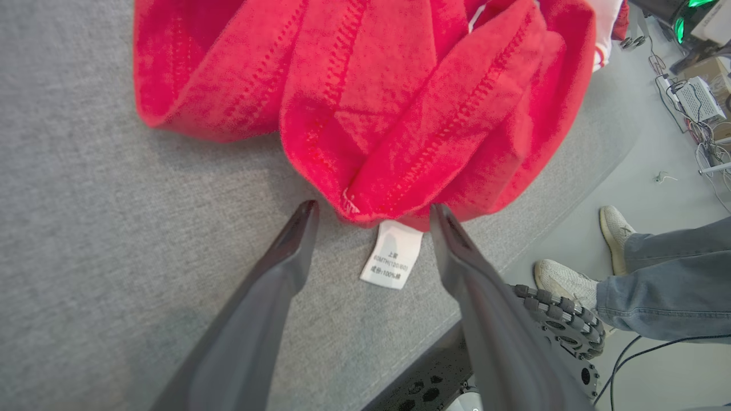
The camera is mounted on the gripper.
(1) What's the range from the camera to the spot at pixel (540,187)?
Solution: Roughly 0.231 m from the viewpoint.
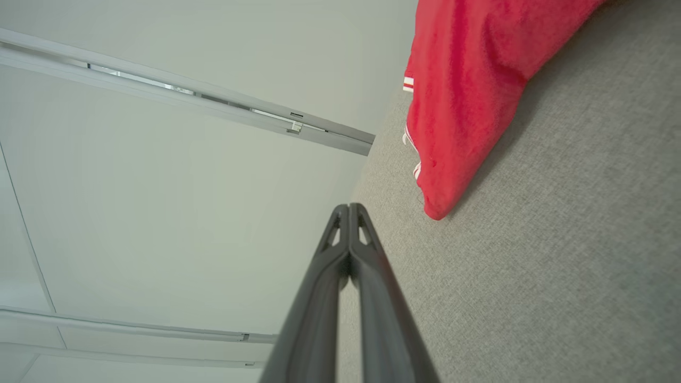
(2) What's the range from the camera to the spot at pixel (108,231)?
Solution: Roughly 0.697 m from the viewpoint.
